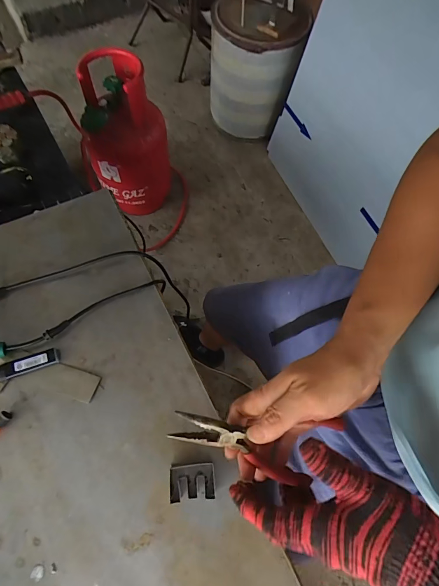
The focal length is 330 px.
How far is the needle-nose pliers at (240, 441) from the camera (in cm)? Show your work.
Edge pixels: (178, 432), (308, 486)
Physical size across the view ≈ 13.2 cm
Size in pixels = √((308 − 178)² + (486 − 432)²) = 141 px
Distance from the camera = focal length × physical size / size in pixels = 330 × 13.2 / 141 = 30.9 cm
